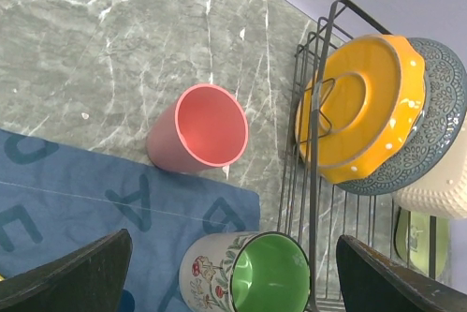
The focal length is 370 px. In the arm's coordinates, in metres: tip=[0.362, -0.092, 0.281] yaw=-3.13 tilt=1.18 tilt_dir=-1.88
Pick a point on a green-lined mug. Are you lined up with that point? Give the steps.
Green-lined mug: at (244, 281)
Going straight down, the gripper lands at: (79, 254)
Gap right in the image ~ 0.189 m
Gap up in the image ~ -0.027 m
Image right, in the arm's axes = (cos(yaw), sin(yaw)) = (cos(-3.13), sin(-3.13)) = (-1.000, -0.012)
Image up, in the arm's axes = (-sin(yaw), cos(yaw)) = (0.012, -1.000)
Move = gap right * image right + gap up * image up = 0.189 * (-1.000, -0.012) + (-0.027) * (0.012, -1.000) = (-0.189, 0.025) m
New position = tip + move = (0.362, -0.092) + (-0.189, 0.025) = (0.173, -0.067) m
Distance to move = sqrt((-0.189)**2 + 0.025**2) = 0.191 m
Lined up (within 0.02 m)? 0.191 >= 0.02, so no
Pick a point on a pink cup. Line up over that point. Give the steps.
Pink cup: at (198, 134)
Going straight down, the gripper lands at: (79, 254)
Gap right in the image ~ 0.106 m
Gap up in the image ~ 0.135 m
Image right, in the arm's axes = (cos(yaw), sin(yaw)) = (cos(-3.13), sin(-3.13)) = (-1.000, -0.012)
Image up, in the arm's axes = (-sin(yaw), cos(yaw)) = (0.012, -1.000)
Move = gap right * image right + gap up * image up = 0.106 * (-1.000, -0.012) + 0.135 * (0.012, -1.000) = (-0.104, -0.136) m
New position = tip + move = (0.362, -0.092) + (-0.104, -0.136) = (0.258, -0.228) m
Distance to move = sqrt((-0.104)**2 + (-0.136)**2) = 0.171 m
Lined up before moving (within 0.02 m)? 0.171 >= 0.02, so no
